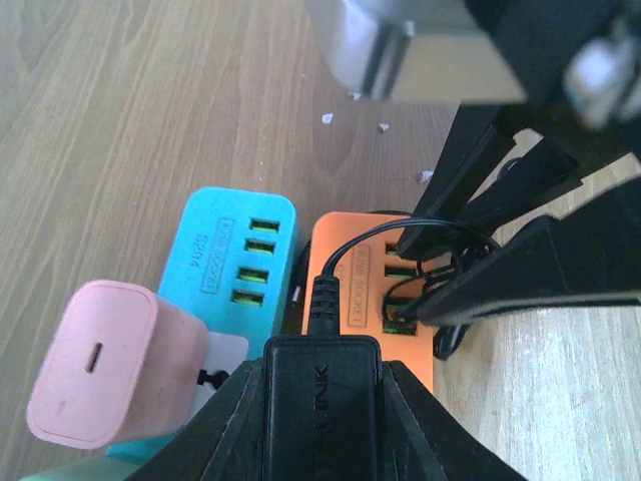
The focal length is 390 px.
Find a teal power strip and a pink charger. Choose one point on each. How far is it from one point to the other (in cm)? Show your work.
Teal power strip: pixel (227, 271), depth ~ 15.7 cm
Pink charger: pixel (118, 375), depth ~ 10.2 cm
Offset in the image plane ~ 2.9 cm
Depth offset = 15.7 - 10.2 = 5.5 cm
Total distance = sqrt(offset in the image plane**2 + depth offset**2) = sqrt(2.9**2 + 5.5**2) = 6.2 cm
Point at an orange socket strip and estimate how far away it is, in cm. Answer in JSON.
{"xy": [371, 268], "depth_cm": 15.4}
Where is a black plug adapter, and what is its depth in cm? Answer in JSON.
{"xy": [324, 380], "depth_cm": 8.2}
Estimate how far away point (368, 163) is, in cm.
20.8
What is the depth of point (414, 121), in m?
0.217
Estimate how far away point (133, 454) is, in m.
0.132
